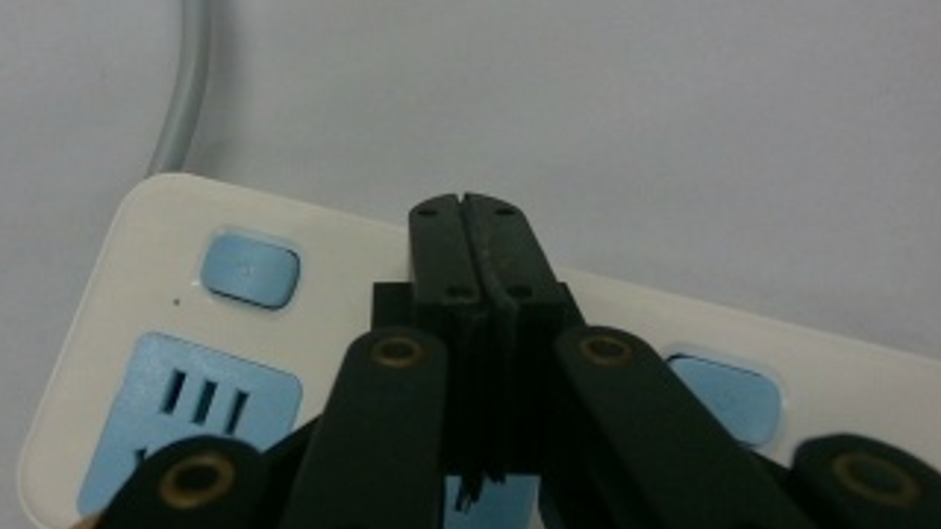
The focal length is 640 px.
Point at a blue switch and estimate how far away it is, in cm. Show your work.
Location: (254, 271)
Edge pixels: (208, 255), (294, 284)
Size in pixels = √((294 - 208)² + (284 - 255)²) = 91 px
Actual size ≈ 1.8 cm
Distance = focal length × actual size / size in pixels = 640 × 1.8 / 91 = 12.7 cm
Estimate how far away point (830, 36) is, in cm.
15.0
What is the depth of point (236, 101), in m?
0.164
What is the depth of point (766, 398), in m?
0.102
